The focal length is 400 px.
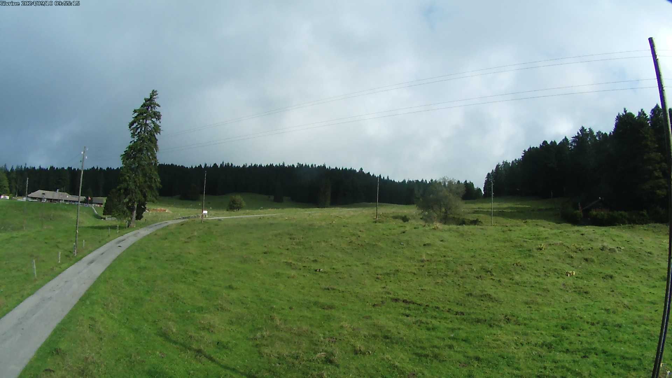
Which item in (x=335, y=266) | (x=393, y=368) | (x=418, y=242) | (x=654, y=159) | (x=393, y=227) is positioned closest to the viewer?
(x=393, y=368)

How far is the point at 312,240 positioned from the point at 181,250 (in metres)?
16.2

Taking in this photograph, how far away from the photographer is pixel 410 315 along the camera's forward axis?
28.0 m

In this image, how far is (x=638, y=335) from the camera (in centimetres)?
2253

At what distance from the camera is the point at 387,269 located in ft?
128

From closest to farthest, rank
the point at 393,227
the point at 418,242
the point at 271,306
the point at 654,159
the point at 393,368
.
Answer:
1. the point at 393,368
2. the point at 271,306
3. the point at 418,242
4. the point at 393,227
5. the point at 654,159

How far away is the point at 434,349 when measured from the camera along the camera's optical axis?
22.4m

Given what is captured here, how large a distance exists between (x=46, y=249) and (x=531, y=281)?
56.1 meters

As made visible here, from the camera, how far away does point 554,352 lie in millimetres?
21312

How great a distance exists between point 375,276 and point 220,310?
1468cm

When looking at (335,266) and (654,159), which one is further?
(654,159)

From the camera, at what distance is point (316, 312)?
2903 centimetres

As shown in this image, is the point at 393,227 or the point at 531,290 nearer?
the point at 531,290

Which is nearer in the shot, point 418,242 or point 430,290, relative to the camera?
point 430,290

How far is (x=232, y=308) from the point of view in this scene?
29750 millimetres

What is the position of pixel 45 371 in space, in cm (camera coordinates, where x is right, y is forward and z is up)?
(-1381, 1886, -868)

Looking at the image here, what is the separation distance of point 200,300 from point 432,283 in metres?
19.4

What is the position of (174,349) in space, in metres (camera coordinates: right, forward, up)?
(-9.30, 22.89, -9.26)

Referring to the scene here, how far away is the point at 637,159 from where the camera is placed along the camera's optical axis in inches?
2921

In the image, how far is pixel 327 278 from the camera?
122ft

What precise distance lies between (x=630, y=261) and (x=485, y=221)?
38.7 metres

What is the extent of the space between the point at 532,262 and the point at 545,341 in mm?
17740

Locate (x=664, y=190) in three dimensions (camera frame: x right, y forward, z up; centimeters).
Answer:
(5735, 6931, -34)
